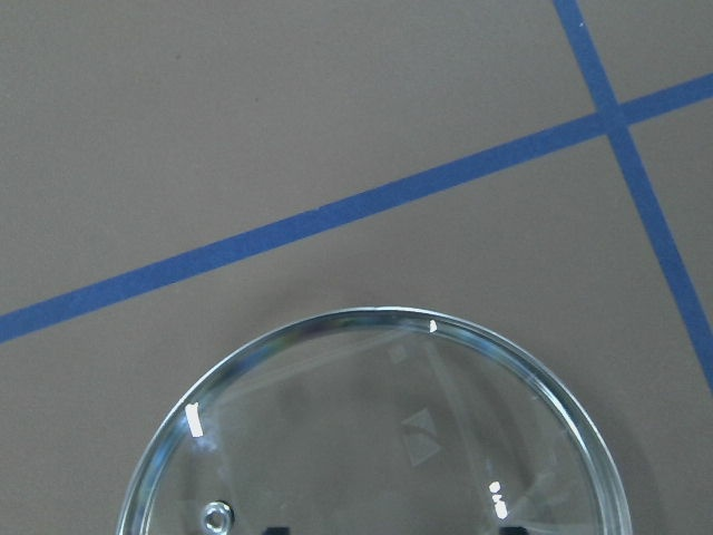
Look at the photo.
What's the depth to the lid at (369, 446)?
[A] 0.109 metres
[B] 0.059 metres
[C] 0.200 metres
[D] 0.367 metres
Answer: C
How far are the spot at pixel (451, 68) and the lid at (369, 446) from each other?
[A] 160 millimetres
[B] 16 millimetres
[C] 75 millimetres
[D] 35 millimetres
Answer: A
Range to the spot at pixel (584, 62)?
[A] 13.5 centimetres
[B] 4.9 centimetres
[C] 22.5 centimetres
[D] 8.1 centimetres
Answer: C
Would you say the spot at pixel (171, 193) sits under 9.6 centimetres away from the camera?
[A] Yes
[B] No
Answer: B
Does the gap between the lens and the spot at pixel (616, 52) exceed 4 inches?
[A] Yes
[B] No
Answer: A
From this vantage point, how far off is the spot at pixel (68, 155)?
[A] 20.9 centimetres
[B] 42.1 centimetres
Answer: A
